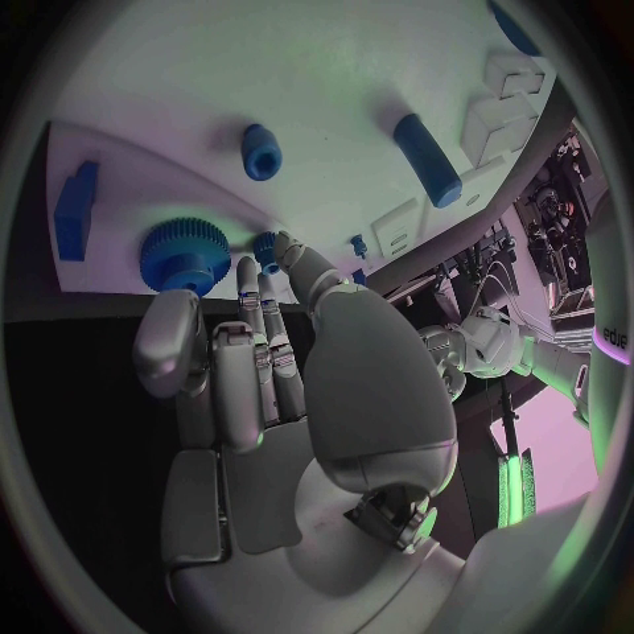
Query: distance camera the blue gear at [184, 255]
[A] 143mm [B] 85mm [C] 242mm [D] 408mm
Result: B
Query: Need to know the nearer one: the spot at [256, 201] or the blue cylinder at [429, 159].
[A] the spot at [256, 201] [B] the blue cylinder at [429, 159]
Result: B
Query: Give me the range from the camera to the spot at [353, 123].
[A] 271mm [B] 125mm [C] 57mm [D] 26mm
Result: C
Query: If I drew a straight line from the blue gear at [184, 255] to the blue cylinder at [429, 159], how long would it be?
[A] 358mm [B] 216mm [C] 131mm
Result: C
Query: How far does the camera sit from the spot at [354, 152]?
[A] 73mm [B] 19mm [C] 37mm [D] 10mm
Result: A
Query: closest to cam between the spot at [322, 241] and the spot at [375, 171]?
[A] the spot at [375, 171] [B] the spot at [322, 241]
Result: A
